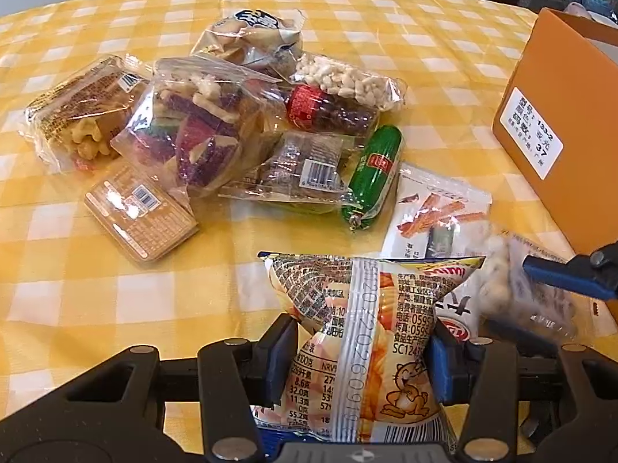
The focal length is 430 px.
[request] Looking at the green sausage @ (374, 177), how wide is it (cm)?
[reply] 2.3 centimetres
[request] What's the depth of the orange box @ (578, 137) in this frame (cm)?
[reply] 24.7 centimetres
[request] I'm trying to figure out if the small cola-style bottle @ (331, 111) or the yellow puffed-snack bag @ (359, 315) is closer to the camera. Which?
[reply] the yellow puffed-snack bag
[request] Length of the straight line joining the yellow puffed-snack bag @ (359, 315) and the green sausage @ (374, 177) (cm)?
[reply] 13.0 centimetres
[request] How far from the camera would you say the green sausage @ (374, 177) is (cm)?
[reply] 24.1 centimetres
